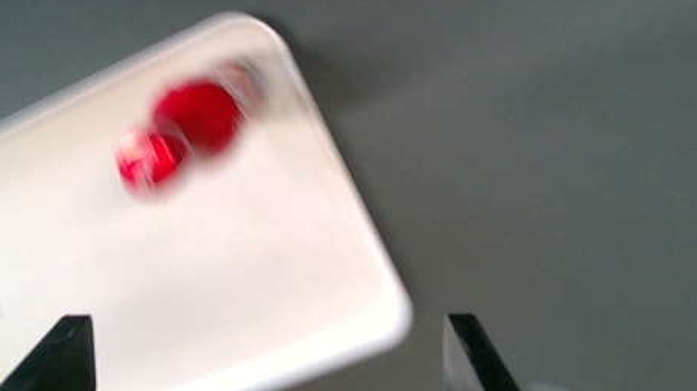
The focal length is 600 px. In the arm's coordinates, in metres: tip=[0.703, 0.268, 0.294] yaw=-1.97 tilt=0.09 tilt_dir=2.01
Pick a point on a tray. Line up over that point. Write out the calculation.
Tray: at (139, 260)
Going straight down, the gripper lands at: (312, 117)
Offset right in the picture: about -0.139 m
Offset up in the picture: about -0.114 m
Picture right, in the arm's axes = (cos(yaw), sin(yaw)) = (cos(-1.97), sin(-1.97)) = (-0.389, -0.921)
Picture up, in the arm's axes = (-sin(yaw), cos(yaw)) = (0.921, -0.389)
Move = offset right * picture right + offset up * picture up = -0.139 * (-0.389, -0.921) + (-0.114) * (0.921, -0.389) = (-0.051, 0.172) m
New position = tip + move = (0.703, 0.268) + (-0.051, 0.172) = (0.652, 0.440) m
Length of the move = sqrt((-0.051)^2 + 0.172^2) = 0.179 m
Lined up before moving (within 0.02 m)? 0.179 >= 0.02, so no
